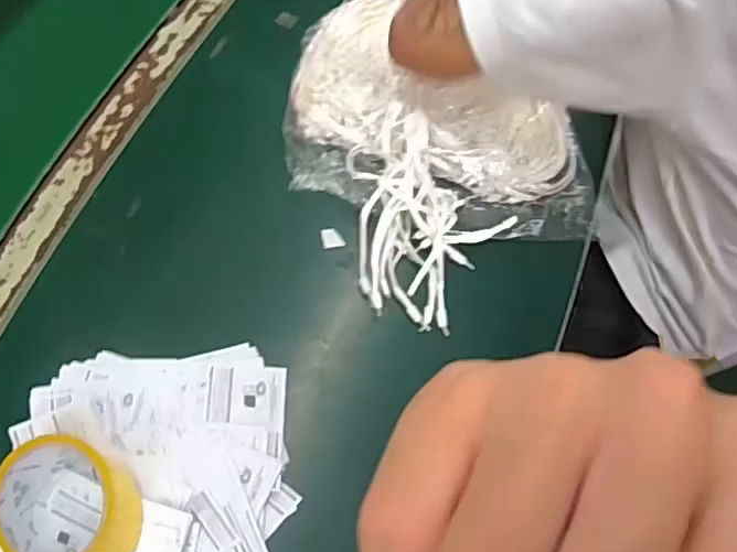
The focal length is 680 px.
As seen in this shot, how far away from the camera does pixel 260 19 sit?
2.050ft

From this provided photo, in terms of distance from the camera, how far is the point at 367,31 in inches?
22.44

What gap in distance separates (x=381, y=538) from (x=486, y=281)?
1.407 ft

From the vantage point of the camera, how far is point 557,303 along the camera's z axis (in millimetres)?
545

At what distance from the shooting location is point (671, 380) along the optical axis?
0.397 feet

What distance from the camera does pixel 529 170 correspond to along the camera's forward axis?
1.832 feet

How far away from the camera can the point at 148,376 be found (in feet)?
1.541

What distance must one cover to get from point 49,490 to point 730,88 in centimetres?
57.0

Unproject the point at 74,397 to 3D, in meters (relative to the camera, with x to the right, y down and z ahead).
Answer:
(-0.211, 0.091, 0.454)

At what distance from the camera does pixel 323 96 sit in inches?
21.82

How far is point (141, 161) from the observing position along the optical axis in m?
0.544

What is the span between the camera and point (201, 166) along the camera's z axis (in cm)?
55.1

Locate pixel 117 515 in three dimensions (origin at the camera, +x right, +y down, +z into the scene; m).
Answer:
(-0.150, 0.148, 0.376)

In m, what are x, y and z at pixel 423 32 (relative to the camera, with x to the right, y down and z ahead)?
(0.038, -0.163, 0.435)
